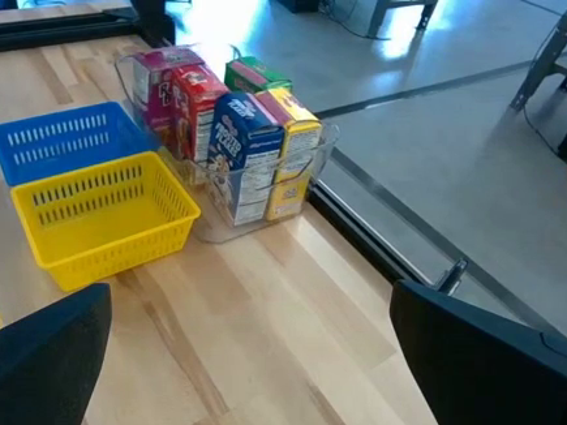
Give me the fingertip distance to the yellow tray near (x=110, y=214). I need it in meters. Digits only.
0.384
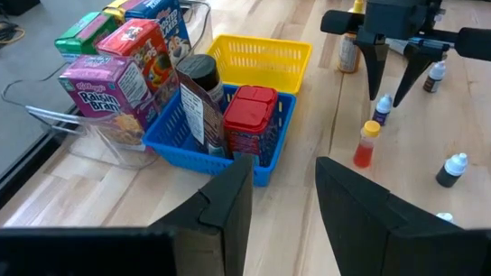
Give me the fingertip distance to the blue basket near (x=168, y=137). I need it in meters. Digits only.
0.273
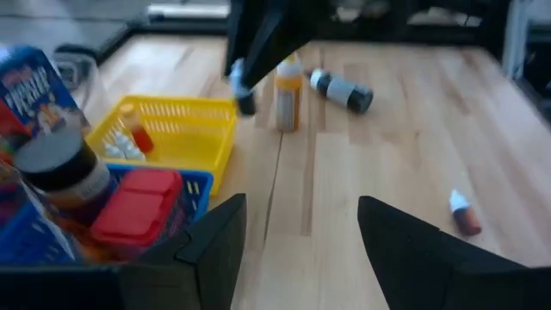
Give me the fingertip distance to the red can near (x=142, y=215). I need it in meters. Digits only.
0.137
